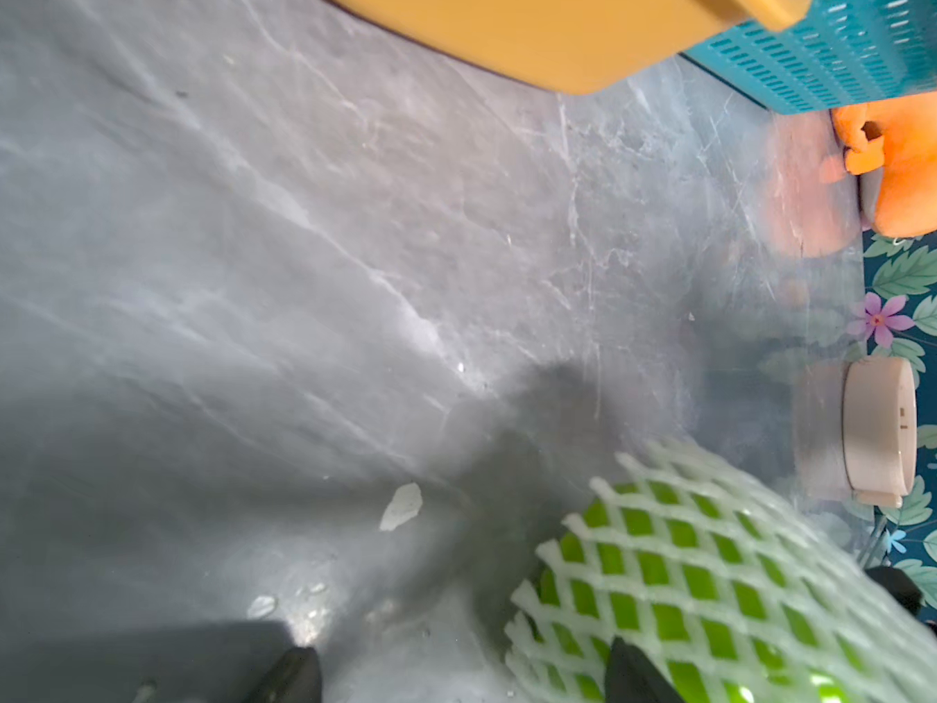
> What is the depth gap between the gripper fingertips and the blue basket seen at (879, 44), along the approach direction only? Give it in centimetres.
Approx. 19.2 cm.
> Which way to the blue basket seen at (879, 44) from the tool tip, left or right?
Looks like right.
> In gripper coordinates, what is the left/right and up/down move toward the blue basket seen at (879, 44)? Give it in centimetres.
It's 18.3 cm to the right and 13.0 cm up.
